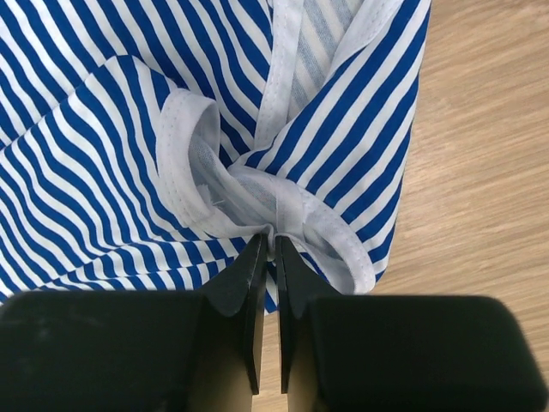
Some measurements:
**In this picture, how far from the camera is the point at column 269, row 383 (cm)? Answer in a sentence.**
The z-distance from the camera to the point at column 269, row 383 is 18.4 centimeters.

**In this picture, how far from the camera is the point at column 135, row 154 (cm)? Answer in a sentence.**
The z-distance from the camera to the point at column 135, row 154 is 14.2 centimeters.

**In this picture, how far from the camera is the point at column 509, row 34 (cm)? Answer in a sentence.**
The z-distance from the camera to the point at column 509, row 34 is 12.6 centimeters.

**In this picture, how far from the camera is the point at column 250, row 289 (cm)? Answer in a sentence.**
The z-distance from the camera to the point at column 250, row 289 is 9.0 centimeters.

**In this picture, how far from the camera is the point at column 90, row 81 (cm)? Answer in a sentence.**
The z-distance from the camera to the point at column 90, row 81 is 13.4 centimeters.

**In this picture, how far from the camera is the point at column 294, row 193 (cm)? Answer in a sentence.**
The z-distance from the camera to the point at column 294, row 193 is 13.5 centimeters.

**Looking at this photo, what's the depth of the point at column 242, row 169 (cm)? Answer in a sentence.**
The z-distance from the camera to the point at column 242, row 169 is 13.7 centimeters.

